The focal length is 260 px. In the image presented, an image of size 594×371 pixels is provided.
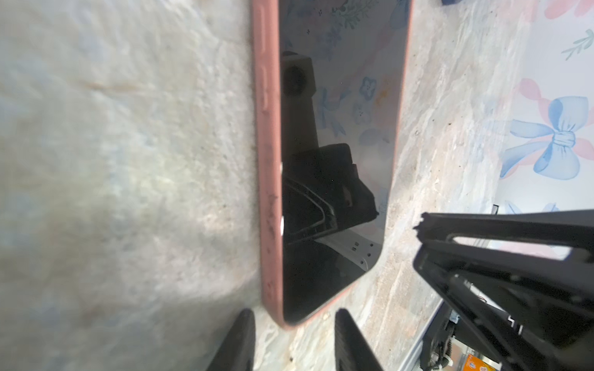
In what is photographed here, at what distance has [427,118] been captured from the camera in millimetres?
180

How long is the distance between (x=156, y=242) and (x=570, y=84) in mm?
668

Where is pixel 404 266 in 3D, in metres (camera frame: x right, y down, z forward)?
(0.087, 0.062, 0.215)

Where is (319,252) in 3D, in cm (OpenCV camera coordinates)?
(0.9, 2.6, 10.9)

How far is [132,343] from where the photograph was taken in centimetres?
7.0

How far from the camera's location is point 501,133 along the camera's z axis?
0.41 metres

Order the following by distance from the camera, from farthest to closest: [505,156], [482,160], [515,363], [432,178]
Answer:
[505,156], [482,160], [432,178], [515,363]

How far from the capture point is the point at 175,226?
7.0cm

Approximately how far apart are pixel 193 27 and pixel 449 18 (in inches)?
7.13

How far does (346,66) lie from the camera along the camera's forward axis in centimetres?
9.8

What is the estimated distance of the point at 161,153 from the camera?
0.06 metres

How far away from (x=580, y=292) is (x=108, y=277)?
135 millimetres

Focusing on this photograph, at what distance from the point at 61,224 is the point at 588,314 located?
14.6 cm

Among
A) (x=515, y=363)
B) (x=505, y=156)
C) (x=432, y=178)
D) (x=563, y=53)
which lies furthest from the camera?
(x=505, y=156)

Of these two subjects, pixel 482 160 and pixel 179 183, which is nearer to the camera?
pixel 179 183

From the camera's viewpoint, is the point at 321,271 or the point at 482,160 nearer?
the point at 321,271

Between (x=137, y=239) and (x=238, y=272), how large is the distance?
3.6 cm

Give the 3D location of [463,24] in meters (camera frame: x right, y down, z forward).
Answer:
(0.124, -0.113, 0.190)

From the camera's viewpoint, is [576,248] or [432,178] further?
[432,178]

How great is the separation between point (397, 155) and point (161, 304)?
14.1cm

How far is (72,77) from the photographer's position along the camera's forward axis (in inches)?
1.92

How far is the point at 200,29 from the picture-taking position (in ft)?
0.21

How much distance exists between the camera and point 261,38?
71 mm
